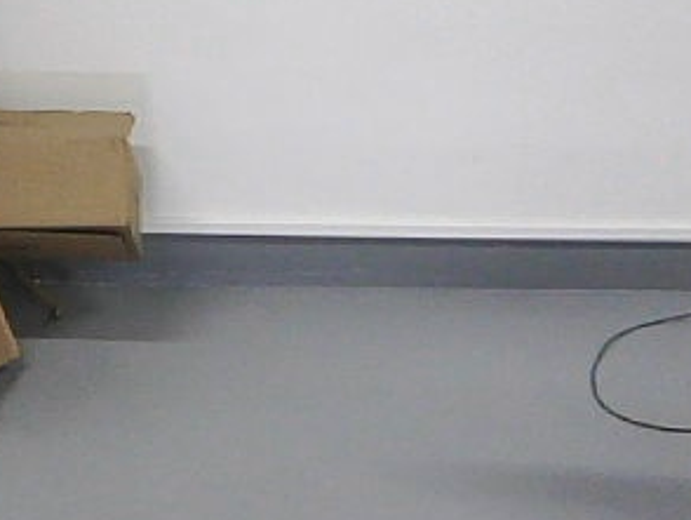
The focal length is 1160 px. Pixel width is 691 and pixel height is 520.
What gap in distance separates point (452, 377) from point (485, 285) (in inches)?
14.01

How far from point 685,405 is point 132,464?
0.90m

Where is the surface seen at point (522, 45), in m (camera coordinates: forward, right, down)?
(2.091, 0.302, -0.368)

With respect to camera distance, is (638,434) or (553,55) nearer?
(638,434)

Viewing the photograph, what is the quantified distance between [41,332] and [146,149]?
1.293 feet

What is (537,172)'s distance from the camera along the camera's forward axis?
2211 millimetres

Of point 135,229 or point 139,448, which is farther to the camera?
point 135,229

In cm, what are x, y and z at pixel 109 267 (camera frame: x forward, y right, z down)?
(225.7, -46.4, 1.3)

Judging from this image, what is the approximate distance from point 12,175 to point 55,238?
124 millimetres

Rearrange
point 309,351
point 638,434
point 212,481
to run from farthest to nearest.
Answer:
point 309,351 > point 638,434 > point 212,481

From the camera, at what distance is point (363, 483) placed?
170.7cm

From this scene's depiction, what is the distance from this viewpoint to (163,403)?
188.3 cm

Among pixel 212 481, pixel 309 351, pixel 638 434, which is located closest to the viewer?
pixel 212 481

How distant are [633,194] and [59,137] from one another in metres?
1.06

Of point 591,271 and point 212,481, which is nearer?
point 212,481

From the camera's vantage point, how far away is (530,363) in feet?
6.76

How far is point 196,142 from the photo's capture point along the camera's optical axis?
2.15m

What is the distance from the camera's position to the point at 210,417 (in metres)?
1.85

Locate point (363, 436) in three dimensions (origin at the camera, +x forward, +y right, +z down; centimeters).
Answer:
(181.9, 2.8, 27.7)

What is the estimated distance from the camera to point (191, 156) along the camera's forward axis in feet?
7.11

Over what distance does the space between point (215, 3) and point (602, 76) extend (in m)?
0.69

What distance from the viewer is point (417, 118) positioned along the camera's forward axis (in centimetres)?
214.9

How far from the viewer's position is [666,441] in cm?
185.6
